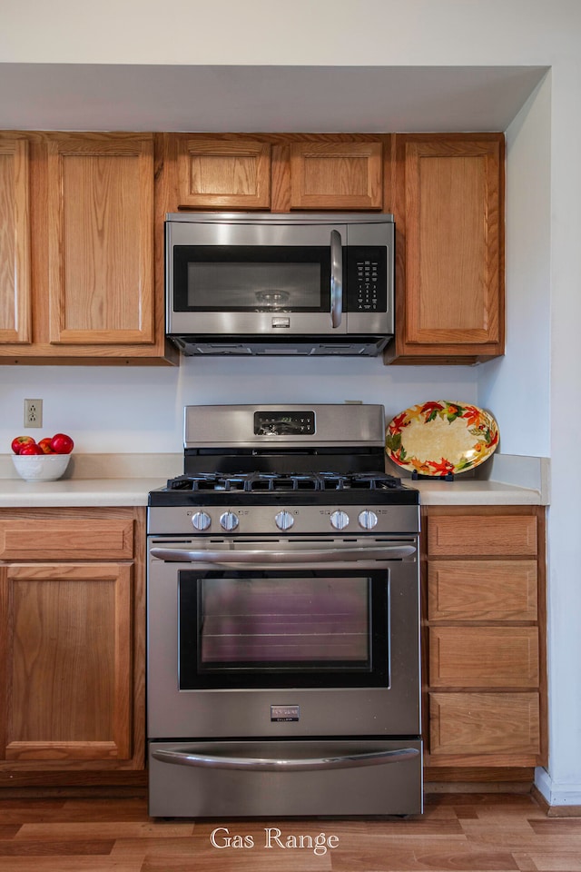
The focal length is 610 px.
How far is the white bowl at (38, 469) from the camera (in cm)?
217.8
